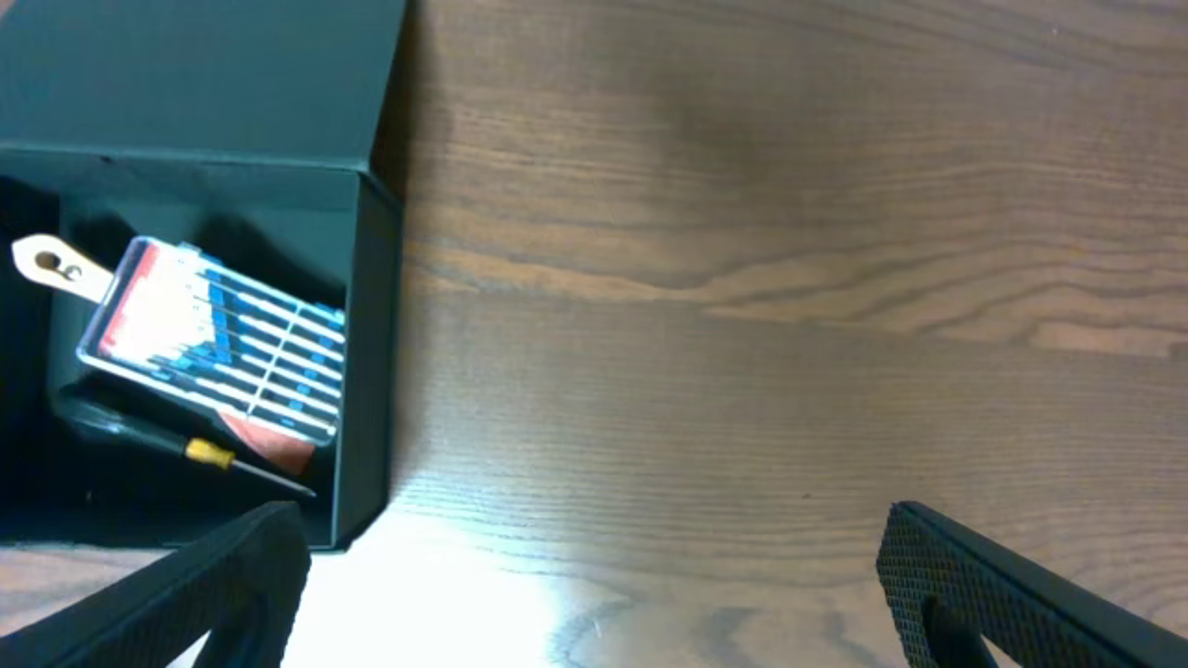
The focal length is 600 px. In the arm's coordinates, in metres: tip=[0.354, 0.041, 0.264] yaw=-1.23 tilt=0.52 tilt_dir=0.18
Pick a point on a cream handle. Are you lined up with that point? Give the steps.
Cream handle: pixel (51, 262)
Spot straight below the gripper: (548, 427)
Offset right in the image ≈ -0.272 m
Offset up in the image ≈ 0.090 m
Image right, in the arm's axes = (cos(yaw), sin(yaw)) = (cos(-1.23), sin(-1.23)) = (0.334, -0.942)
Image up, in the arm's axes = (-sin(yaw), cos(yaw)) = (0.942, 0.334)
Move = offset right · image right + offset up · image up = -0.272 · (0.334, -0.942) + 0.090 · (0.942, 0.334) = (-0.006, 0.286) m
Goal = tip + move = (0.354, 0.041) + (-0.006, 0.286) = (0.348, 0.327) m
Distance to move = √((-0.006)² + 0.286²) = 0.286 m
Lined up (within 0.02 m)? 0.286 ≥ 0.02, so no
